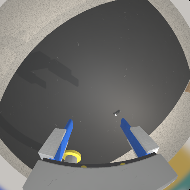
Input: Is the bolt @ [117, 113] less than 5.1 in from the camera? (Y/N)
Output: N
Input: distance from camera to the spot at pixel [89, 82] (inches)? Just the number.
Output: 10.7
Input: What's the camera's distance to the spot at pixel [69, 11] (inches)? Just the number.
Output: 31.0
